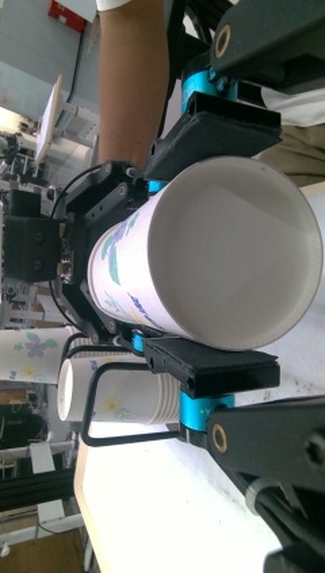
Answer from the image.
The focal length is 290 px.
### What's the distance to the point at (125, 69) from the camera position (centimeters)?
about 30.9 cm

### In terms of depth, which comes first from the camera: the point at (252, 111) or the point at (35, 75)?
the point at (252, 111)

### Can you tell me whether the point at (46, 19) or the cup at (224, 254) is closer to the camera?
the cup at (224, 254)

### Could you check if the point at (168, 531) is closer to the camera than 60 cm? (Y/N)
Y

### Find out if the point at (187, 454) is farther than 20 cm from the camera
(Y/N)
Y

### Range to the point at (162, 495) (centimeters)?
about 34.2 cm

